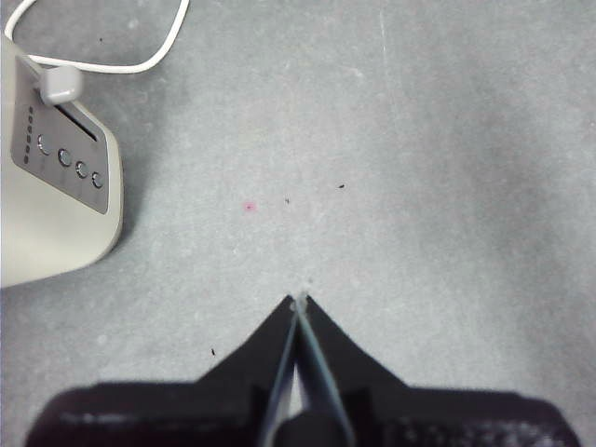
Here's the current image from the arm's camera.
Operator: At which pixel can you see a button, and how far away, in centimetres? It may not be in the frame, in which case answer "NOT_FOUND".
Robot: 60,86, 28.5 centimetres
